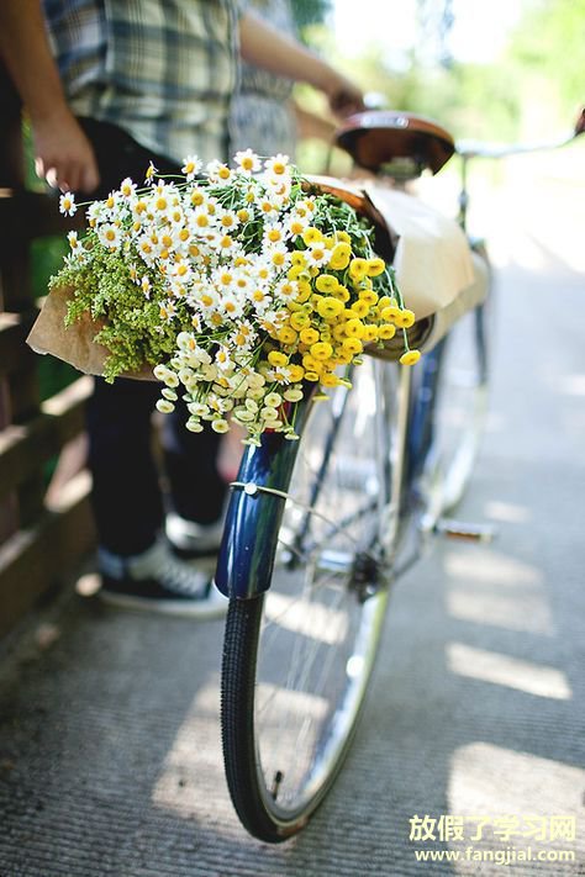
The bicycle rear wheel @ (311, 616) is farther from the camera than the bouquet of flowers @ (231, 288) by 0.66 m.
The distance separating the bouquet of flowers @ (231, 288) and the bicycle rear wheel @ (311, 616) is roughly 0.79 m.
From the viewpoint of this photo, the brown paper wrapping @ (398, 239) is 1.26 m away.
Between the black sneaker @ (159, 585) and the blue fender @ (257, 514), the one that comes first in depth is the blue fender.
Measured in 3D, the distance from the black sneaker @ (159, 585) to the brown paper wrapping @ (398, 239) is 0.88 m.
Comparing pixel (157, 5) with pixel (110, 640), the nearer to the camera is pixel (157, 5).
